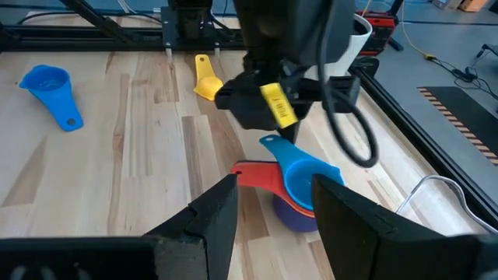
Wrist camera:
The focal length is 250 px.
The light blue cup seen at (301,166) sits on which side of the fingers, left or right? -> right
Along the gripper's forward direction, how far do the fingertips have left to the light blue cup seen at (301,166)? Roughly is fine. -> approx. 0.19 metres
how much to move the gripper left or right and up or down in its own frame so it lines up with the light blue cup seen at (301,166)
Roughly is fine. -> right 0.05 metres, down 0.09 metres
